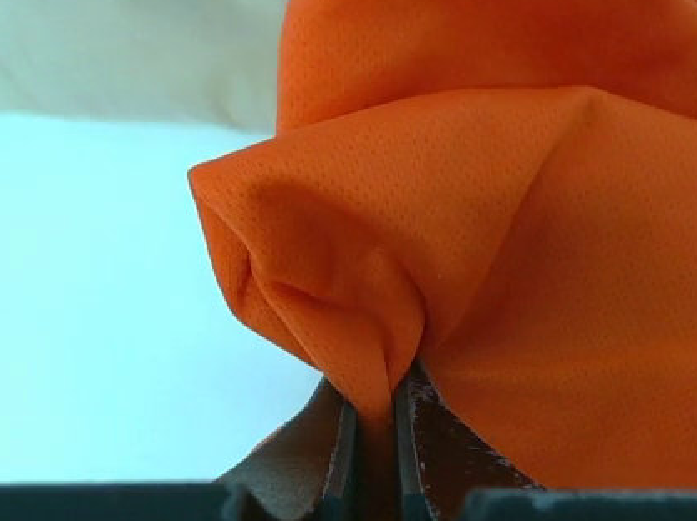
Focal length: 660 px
Depth to pixel (164, 354), please.
1. 290 cm
2. 63 cm
3. 29 cm
4. 135 cm

3

Depth to pixel (256, 456), please.
1. 9 cm
2. 6 cm

1

Depth to pixel (452, 47), please.
1. 3 cm
2. 6 cm
3. 13 cm

3

Depth to pixel (29, 436), please.
1. 120 cm
2. 67 cm
3. 37 cm

3

Depth to pixel (592, 341), please.
1. 14 cm
2. 8 cm

1

Depth to pixel (22, 241), please.
1. 291 cm
2. 72 cm
3. 144 cm
4. 36 cm

4

If you stretched a string from pixel (452, 47) straight to pixel (256, 456), how long would it be?
1. 5 cm
2. 9 cm

2

